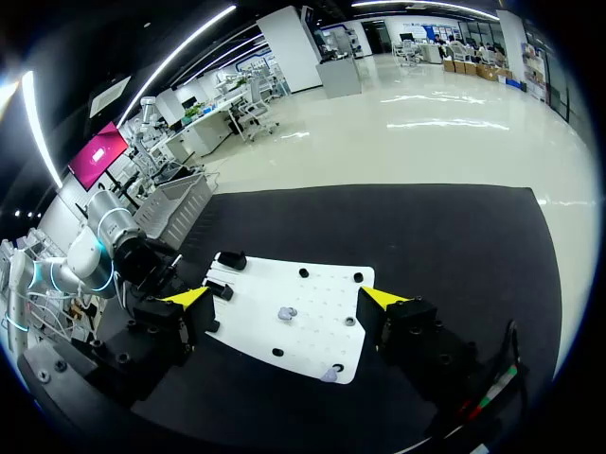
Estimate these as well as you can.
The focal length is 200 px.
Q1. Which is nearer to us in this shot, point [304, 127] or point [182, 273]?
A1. point [182, 273]

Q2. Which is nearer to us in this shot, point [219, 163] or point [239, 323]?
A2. point [239, 323]

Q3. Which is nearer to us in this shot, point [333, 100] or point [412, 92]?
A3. point [412, 92]

